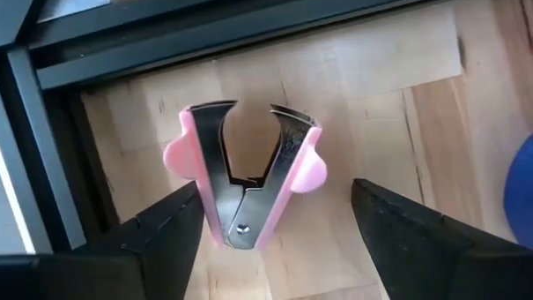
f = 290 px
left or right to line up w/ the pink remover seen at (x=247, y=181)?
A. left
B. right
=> A
